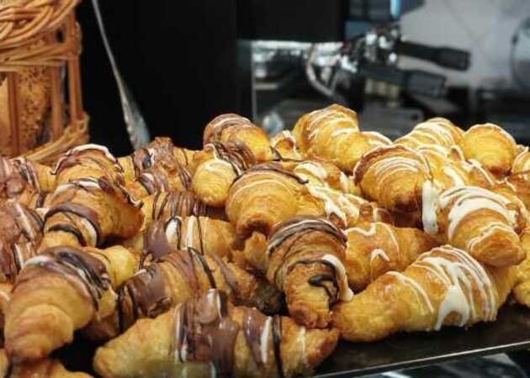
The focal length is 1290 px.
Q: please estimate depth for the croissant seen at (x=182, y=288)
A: About 87.0 centimetres.
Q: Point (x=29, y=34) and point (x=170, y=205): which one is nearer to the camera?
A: Point (x=170, y=205).
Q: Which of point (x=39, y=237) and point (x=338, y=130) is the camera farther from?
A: Point (x=338, y=130).
